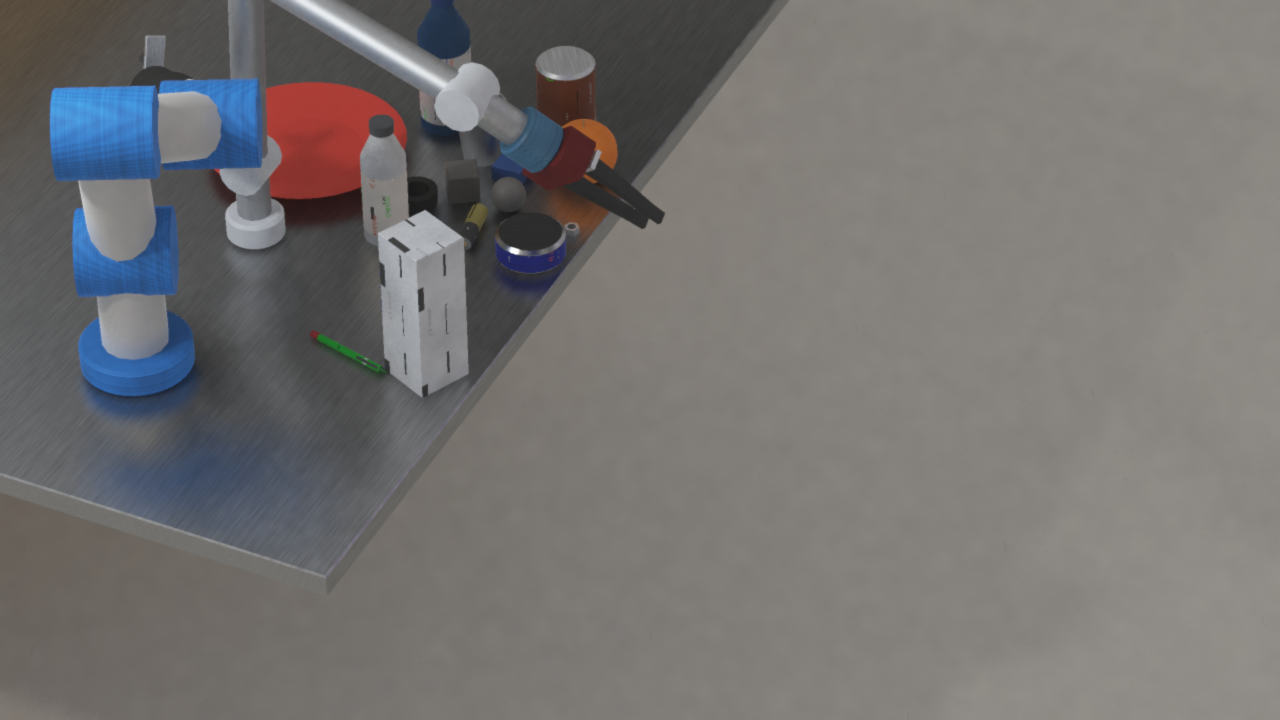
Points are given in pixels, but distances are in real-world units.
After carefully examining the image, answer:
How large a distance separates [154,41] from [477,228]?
0.450 meters

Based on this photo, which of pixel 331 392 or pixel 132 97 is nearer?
pixel 132 97

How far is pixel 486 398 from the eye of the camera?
5.432 metres

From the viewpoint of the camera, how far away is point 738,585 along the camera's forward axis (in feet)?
16.766

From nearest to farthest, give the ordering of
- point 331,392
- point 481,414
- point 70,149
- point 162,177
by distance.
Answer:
point 70,149
point 331,392
point 162,177
point 481,414

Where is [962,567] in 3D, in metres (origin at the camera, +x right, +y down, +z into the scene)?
(0.453, 0.291, 5.141)

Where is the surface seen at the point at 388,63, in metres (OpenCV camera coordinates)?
(-0.281, -0.331, 4.085)

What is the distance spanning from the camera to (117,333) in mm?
4166

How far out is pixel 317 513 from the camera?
158.71 inches

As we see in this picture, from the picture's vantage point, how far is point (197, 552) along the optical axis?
158.14 inches

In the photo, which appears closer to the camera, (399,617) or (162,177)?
(162,177)

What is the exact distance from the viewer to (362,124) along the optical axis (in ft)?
15.094

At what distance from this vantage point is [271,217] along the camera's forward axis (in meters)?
4.401

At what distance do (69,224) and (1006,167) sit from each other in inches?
76.33

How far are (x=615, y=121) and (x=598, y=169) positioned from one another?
522mm

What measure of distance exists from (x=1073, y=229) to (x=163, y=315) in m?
2.008

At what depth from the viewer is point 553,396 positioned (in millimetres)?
5436
